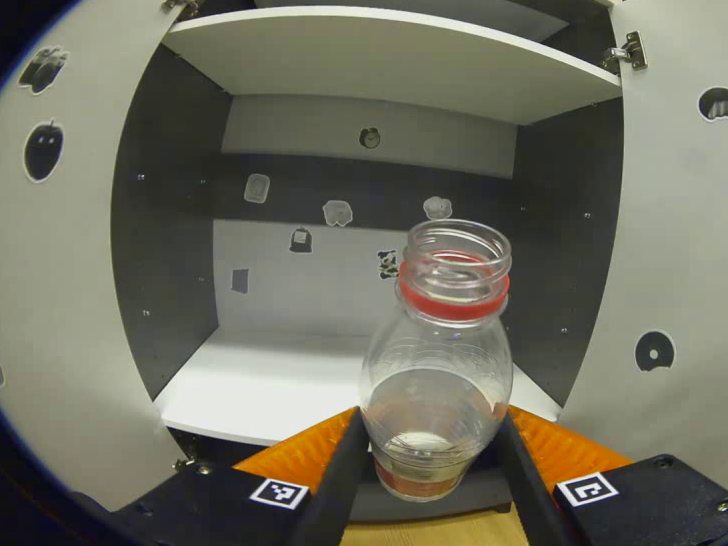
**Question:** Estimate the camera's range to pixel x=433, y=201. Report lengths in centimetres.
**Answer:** Somewhere near 50.0 centimetres.

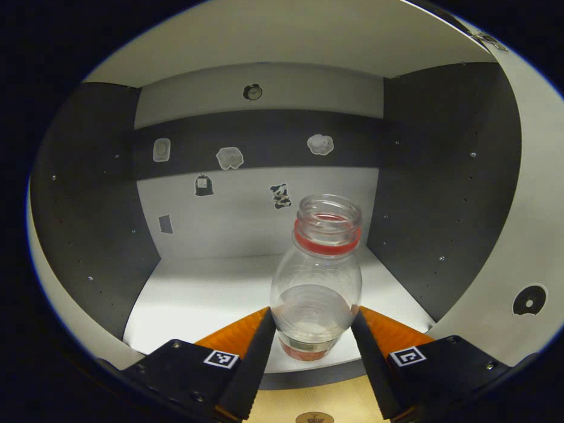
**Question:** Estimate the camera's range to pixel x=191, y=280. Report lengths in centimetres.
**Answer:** Somewhere near 32.7 centimetres.

